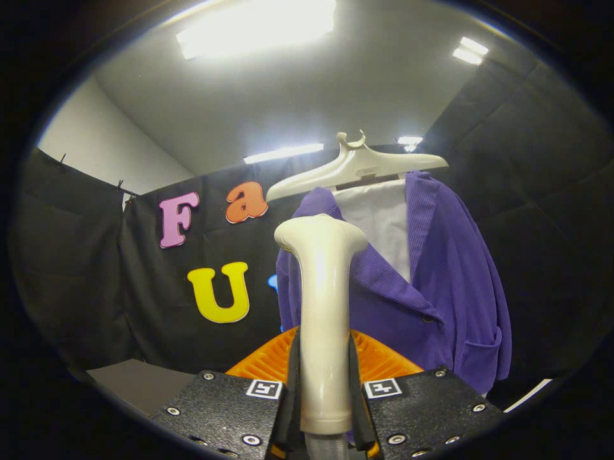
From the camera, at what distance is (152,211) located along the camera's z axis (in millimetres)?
930

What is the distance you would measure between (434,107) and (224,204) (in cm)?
256.7

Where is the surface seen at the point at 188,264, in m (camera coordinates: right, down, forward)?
(-0.552, 0.178, 0.854)

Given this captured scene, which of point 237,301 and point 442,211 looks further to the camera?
point 237,301

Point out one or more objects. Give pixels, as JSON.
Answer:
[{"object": "single pale hanger", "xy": [354, 167]}, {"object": "black cloth wall", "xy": [99, 268]}]

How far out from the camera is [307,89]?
1.528m

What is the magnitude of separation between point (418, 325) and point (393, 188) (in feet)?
0.868

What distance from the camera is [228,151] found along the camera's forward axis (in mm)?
2318

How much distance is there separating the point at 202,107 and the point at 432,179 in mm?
2056

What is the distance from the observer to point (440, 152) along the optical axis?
83.4 cm

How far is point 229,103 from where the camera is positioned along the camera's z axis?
4.981 ft

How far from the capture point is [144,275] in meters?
0.805

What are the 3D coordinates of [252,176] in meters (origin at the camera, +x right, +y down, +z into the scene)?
(-0.288, -0.328, 1.052)

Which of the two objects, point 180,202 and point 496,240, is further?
point 180,202

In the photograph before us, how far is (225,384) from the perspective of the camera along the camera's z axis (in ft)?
0.187

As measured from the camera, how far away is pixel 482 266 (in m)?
0.254

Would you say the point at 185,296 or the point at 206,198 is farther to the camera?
the point at 206,198

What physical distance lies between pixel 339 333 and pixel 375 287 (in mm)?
162
